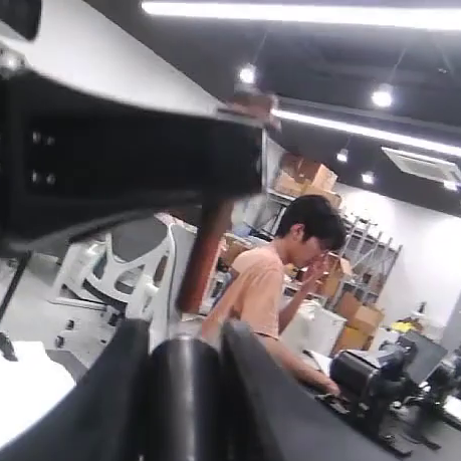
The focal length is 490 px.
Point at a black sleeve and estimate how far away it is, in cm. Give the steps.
Position in the image: (186, 403)
Edges: (143, 410), (221, 407)
Size in the image = sqrt((221 - 143)^2 + (410 - 407)^2) = 78 px
Physical size ≈ 1.5 cm
Depth = focal length * physical size / size in the image = 490 * 1.5 / 78 = 9.4 cm
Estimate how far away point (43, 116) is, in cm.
14.2
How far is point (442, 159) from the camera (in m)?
5.194
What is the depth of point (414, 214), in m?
5.876
